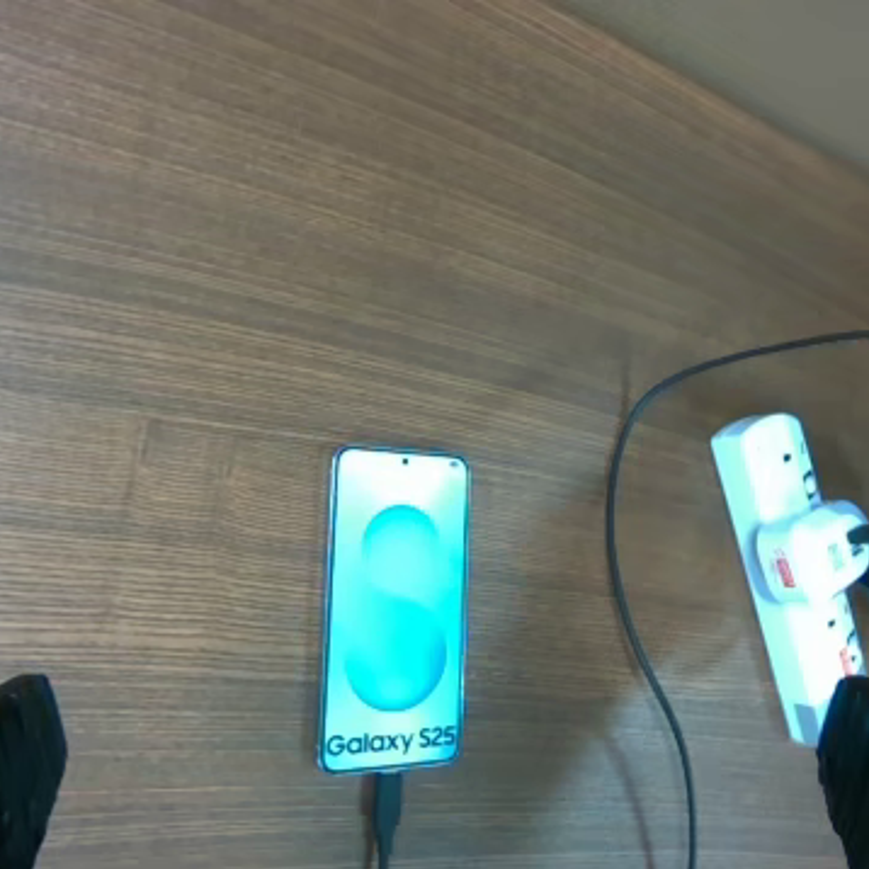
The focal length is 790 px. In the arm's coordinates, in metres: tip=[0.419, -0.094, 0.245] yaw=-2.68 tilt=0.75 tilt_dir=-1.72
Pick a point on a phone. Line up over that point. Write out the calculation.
Phone: pixel (392, 676)
Spot straight below the gripper: (149, 593)
Offset right in the image ≈ 0.106 m
Offset up in the image ≈ -0.038 m
Image right, in the arm's axes = (cos(yaw), sin(yaw)) = (cos(-2.68), sin(-2.68)) = (-0.895, -0.445)
Image up, in the arm's axes = (-sin(yaw), cos(yaw)) = (0.445, -0.895)
Move = offset right * image right + offset up * image up = 0.106 * (-0.895, -0.445) + (-0.038) * (0.445, -0.895) = (-0.112, -0.013) m
Target = tip + move = (0.419, -0.094) + (-0.112, -0.013) = (0.307, -0.107) m
Distance to move = sqrt((-0.112)^2 + (-0.013)^2) = 0.113 m
Lined up already (within 0.02 m)? 0.113 >= 0.02, so no
